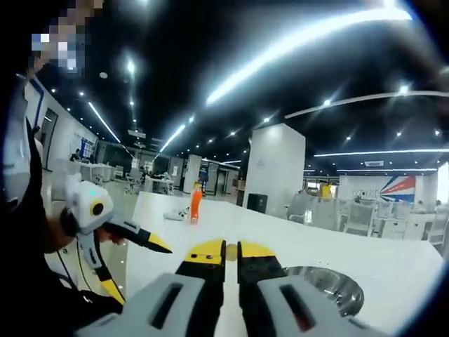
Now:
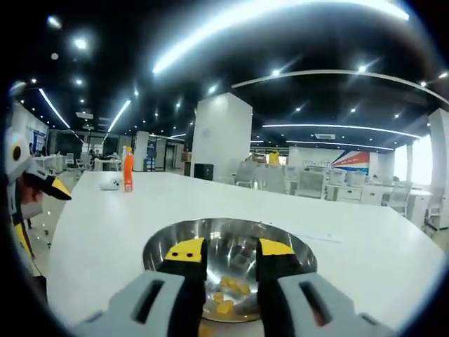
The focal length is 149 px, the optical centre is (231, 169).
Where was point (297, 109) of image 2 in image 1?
[347, 138]
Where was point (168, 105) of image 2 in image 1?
[222, 133]
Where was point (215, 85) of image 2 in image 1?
[268, 114]
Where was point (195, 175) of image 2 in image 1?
[248, 205]
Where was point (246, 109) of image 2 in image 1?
[299, 140]
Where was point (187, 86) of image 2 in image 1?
[242, 115]
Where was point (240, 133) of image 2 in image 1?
[294, 164]
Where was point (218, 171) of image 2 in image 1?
[272, 202]
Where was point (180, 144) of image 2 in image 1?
[232, 170]
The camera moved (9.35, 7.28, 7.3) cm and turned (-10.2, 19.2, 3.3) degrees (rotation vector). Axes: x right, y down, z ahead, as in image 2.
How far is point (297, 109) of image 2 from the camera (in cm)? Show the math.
Same point in image 1: (347, 138)
Lens distortion: too large to triangulate
Depth ≈ 384.8 cm
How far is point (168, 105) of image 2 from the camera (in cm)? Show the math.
Same point in image 1: (222, 133)
Lens distortion: too large to triangulate
Depth ≈ 410.4 cm
